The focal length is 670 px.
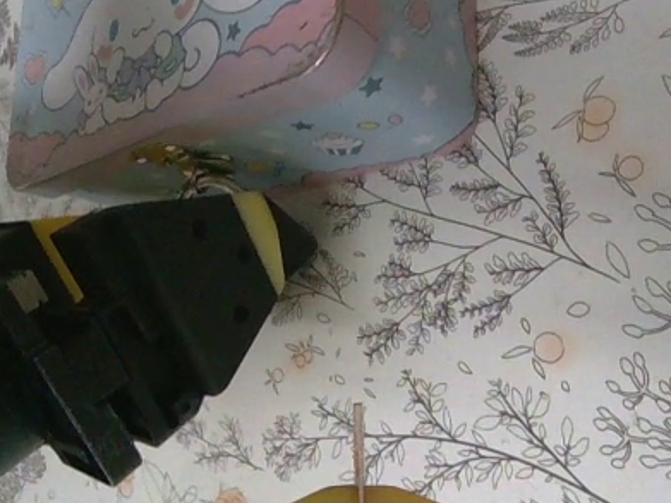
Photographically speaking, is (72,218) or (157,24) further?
(157,24)

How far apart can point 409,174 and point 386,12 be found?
2.77 inches

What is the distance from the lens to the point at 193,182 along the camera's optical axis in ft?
0.766

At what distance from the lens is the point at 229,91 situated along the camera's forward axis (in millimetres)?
183

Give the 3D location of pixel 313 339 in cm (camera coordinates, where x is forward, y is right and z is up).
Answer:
(24.9, -0.8, -3.3)

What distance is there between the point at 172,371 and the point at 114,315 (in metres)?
0.025

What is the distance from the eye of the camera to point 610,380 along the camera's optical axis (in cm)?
17.7

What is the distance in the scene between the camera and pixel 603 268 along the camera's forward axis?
0.602 ft

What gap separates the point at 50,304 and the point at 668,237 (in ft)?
0.536

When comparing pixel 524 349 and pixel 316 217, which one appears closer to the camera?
pixel 524 349

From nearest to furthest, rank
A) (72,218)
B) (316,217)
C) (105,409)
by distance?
(105,409)
(72,218)
(316,217)

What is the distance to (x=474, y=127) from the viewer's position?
219 mm

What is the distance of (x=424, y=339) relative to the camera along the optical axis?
21.8 centimetres

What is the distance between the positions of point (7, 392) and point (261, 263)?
0.077m

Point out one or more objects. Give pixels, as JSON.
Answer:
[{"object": "key", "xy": [361, 452]}]

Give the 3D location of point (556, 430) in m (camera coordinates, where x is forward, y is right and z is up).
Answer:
(0.185, 0.062, -0.050)

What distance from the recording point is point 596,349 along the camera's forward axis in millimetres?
181

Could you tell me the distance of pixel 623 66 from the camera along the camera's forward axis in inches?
7.47
